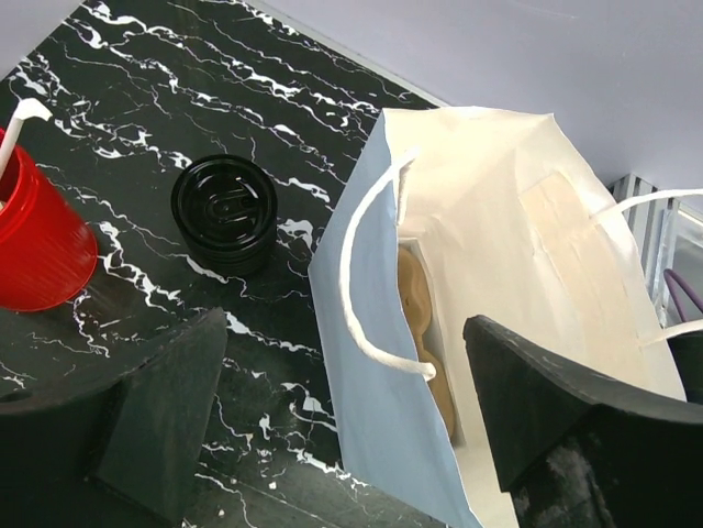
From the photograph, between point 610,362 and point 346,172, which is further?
point 346,172

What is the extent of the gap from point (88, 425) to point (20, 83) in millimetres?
551

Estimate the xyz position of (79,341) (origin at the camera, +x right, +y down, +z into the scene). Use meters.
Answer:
(-0.255, 0.068, 0.396)

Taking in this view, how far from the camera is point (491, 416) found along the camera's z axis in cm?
12.2

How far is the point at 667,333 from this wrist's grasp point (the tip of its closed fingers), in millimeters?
180

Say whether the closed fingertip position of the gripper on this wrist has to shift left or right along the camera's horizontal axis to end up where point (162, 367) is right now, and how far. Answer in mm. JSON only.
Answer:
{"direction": "left", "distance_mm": 41}

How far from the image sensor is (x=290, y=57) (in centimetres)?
55.4

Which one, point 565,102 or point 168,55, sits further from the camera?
point 565,102

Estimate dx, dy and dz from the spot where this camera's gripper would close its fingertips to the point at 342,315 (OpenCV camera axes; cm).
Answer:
(-0.6, 1.6, 17.5)

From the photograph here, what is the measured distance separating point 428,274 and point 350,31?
37.4cm

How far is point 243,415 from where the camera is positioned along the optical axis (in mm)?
410

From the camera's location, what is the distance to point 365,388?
288 millimetres

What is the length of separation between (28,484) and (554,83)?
0.644 metres

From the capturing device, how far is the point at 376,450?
288 mm

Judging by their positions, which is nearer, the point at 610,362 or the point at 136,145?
the point at 610,362

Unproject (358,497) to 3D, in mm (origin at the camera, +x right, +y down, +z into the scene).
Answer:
(5, 222, 411)

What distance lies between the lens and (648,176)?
625mm

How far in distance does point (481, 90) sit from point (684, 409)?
2.012 ft

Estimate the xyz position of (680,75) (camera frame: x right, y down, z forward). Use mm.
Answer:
(379, -223, 491)

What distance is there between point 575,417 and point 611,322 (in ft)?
0.698

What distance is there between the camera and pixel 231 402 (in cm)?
41.1

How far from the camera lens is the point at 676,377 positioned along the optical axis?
226 mm

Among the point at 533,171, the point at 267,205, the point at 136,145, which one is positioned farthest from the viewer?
the point at 136,145

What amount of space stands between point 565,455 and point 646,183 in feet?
2.301

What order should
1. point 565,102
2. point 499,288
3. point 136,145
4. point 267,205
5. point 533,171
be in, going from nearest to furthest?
point 533,171 < point 499,288 < point 267,205 < point 136,145 < point 565,102

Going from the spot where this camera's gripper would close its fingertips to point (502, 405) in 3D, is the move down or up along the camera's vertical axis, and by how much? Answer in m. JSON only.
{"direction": "down", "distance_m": 0.017}

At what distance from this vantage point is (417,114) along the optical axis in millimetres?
233
